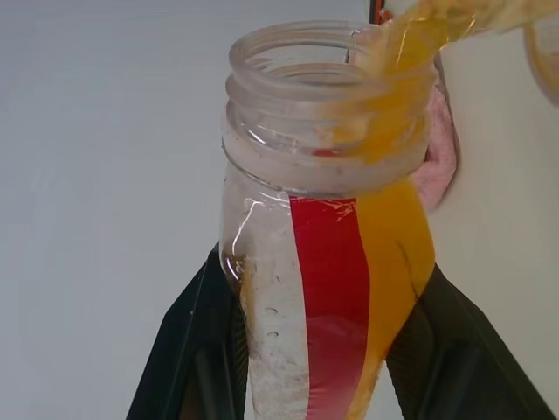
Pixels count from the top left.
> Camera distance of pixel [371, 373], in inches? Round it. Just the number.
3
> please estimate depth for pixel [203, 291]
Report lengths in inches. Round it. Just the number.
3
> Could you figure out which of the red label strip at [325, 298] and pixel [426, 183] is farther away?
pixel [426, 183]
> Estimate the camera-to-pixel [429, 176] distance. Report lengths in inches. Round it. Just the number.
16
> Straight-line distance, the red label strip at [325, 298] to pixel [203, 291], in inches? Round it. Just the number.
1
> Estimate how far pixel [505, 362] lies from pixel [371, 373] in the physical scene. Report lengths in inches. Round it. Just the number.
1
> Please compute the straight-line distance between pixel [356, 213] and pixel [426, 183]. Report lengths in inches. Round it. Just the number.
15
